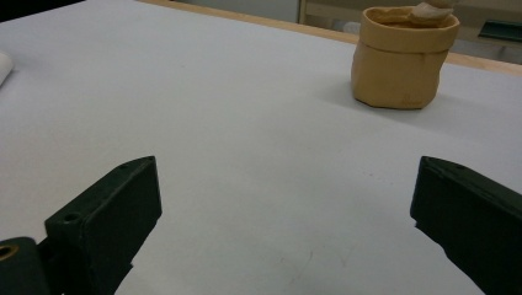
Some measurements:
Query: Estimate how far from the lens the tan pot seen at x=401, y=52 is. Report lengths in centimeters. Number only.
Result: 21.6
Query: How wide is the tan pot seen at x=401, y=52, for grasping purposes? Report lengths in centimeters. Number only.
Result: 7.1
